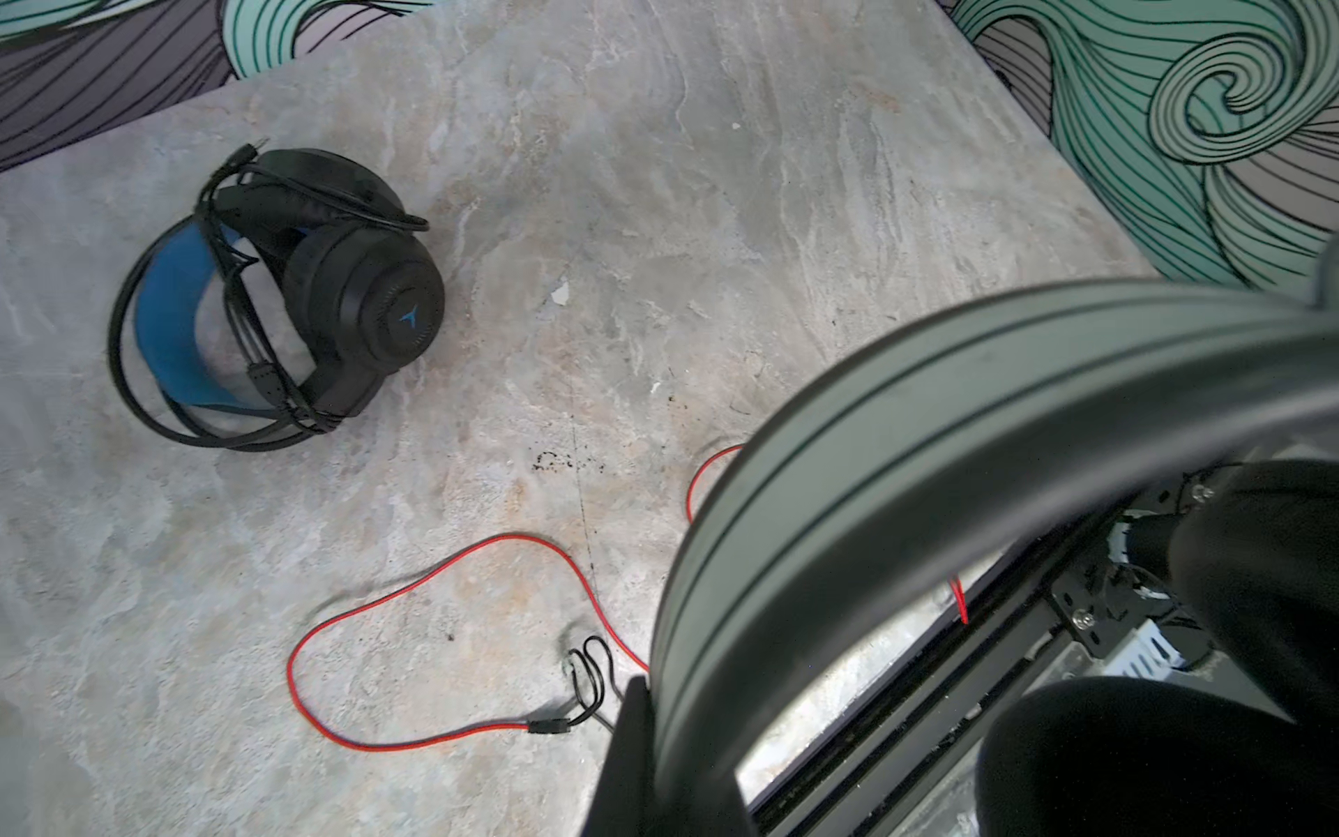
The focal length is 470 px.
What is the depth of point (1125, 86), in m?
0.51
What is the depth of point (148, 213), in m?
0.38
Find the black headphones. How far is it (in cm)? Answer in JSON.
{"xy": [323, 219], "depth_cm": 30.6}
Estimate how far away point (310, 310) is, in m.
0.29
